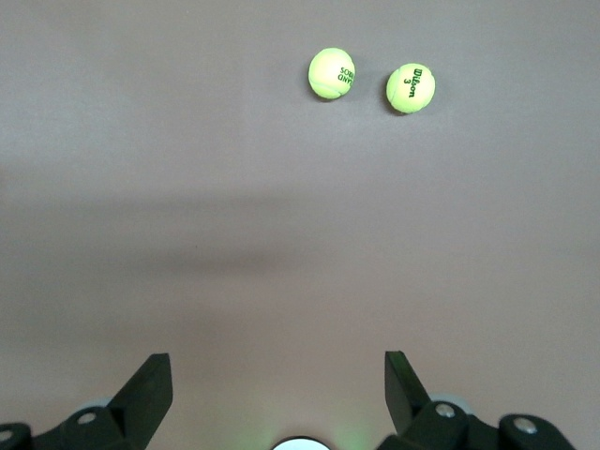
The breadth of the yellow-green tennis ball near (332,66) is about 6 cm.
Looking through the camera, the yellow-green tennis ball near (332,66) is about 51 cm away.
